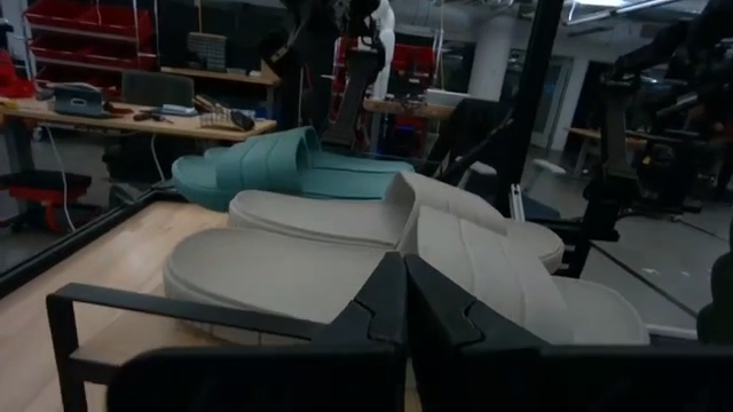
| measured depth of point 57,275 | 470 mm. |
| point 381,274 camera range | 91 mm. |
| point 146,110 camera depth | 2326 mm. |
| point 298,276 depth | 202 mm. |
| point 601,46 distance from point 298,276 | 5913 mm. |
